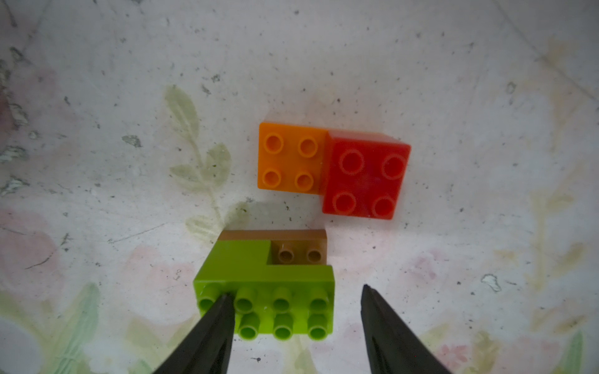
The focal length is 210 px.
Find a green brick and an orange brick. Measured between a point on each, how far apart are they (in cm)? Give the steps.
Green brick: at (265, 291), depth ~ 9.2 cm
Orange brick: at (290, 158), depth ~ 10.2 cm
Difference in the image plane ~ 5.6 cm
Depth difference = 10.2 - 9.2 = 1.0 cm
Total distance = sqrt(difference in the image plane**2 + depth difference**2) = sqrt(5.6**2 + 1.0**2) = 5.7 cm
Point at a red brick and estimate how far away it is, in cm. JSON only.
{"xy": [366, 175], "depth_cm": 8.4}
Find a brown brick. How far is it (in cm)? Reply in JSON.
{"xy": [299, 254], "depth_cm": 11.8}
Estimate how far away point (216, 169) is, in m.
0.12
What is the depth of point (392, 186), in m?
0.09
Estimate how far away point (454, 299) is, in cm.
14.5
